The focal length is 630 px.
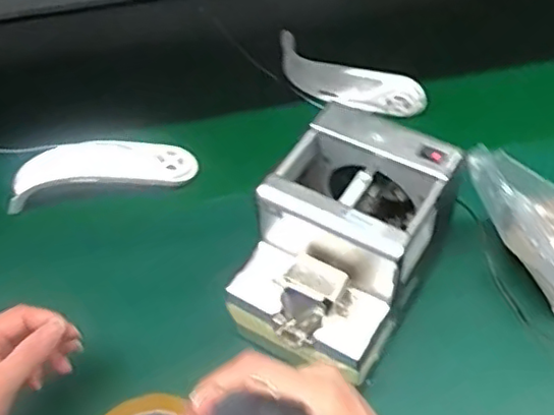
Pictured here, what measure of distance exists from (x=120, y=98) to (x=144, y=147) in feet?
3.666

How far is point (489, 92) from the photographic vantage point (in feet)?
2.456

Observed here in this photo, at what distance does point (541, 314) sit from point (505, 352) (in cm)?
4.8

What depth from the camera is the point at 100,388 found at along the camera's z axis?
0.565 m

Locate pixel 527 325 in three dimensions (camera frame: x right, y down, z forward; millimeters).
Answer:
(222, 105, 556)

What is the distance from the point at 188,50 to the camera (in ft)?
5.407

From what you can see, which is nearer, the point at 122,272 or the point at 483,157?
the point at 483,157

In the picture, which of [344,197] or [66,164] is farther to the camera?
[66,164]

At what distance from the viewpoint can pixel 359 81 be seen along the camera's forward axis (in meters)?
0.741

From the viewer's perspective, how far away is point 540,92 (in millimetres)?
741

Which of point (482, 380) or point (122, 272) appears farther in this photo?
point (122, 272)

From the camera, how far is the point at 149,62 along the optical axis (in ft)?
5.649

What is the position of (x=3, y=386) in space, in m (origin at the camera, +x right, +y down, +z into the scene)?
(-0.195, 0.128, 0.457)

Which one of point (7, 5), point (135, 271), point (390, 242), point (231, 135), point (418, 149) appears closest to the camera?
point (390, 242)

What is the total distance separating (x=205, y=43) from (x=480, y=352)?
1.257 m

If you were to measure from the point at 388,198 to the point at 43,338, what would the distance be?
30.3cm

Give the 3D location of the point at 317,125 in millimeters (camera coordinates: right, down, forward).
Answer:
(34, -69, 531)

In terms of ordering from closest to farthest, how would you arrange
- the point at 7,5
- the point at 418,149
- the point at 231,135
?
the point at 418,149 → the point at 231,135 → the point at 7,5

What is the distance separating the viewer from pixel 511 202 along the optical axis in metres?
0.512

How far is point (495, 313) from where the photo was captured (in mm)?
564

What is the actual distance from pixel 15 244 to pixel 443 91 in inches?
20.40

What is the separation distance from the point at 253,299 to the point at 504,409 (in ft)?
0.775

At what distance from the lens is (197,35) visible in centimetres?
161.5
